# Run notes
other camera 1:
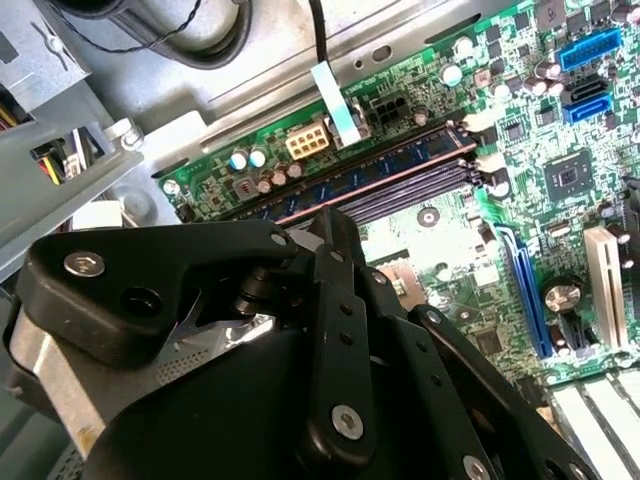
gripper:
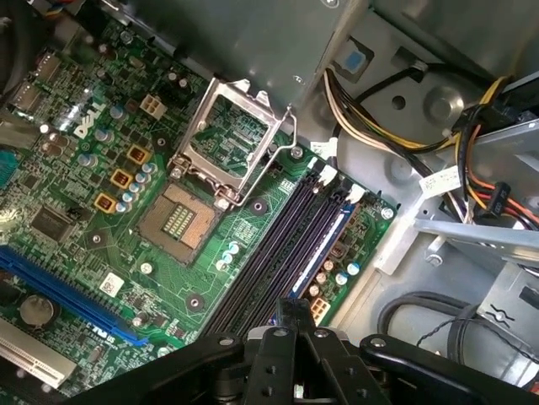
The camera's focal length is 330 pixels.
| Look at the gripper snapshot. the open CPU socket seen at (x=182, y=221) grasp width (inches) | 1.6 |
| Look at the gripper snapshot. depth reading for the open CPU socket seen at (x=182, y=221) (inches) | 8.4 |
